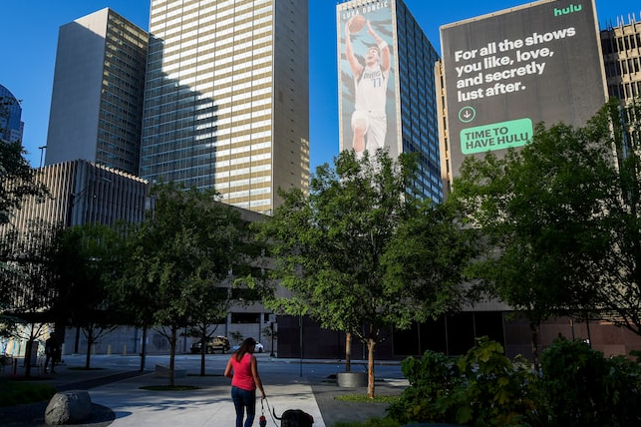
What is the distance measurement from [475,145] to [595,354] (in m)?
72.3

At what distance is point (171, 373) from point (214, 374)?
9105 millimetres

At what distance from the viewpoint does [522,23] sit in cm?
7989

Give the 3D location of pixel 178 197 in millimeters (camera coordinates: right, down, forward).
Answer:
(-6051, -701, 22968)

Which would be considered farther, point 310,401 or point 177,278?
point 177,278

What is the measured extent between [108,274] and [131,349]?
4713cm

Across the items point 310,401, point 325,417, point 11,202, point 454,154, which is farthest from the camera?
point 454,154

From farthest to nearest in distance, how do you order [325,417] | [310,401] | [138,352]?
[138,352] → [310,401] → [325,417]

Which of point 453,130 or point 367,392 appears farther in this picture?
point 453,130

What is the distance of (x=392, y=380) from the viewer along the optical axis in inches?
1003

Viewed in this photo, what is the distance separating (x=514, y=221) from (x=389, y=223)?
27.6 feet

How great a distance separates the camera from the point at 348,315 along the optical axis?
56.2ft

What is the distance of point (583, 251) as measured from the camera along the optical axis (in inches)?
735

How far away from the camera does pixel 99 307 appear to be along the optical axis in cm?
3084

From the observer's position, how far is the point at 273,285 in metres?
24.9

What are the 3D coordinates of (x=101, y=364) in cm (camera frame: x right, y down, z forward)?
(-1624, 1118, 3992)

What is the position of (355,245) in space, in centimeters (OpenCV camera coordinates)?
(114, 107, 1815)

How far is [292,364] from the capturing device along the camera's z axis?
1567 inches

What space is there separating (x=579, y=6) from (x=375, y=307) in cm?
7567

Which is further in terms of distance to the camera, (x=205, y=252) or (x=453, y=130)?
(x=453, y=130)

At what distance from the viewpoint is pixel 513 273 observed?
20.9m

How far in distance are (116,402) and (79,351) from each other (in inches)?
2105

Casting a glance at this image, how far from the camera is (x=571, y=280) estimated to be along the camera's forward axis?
2014 centimetres
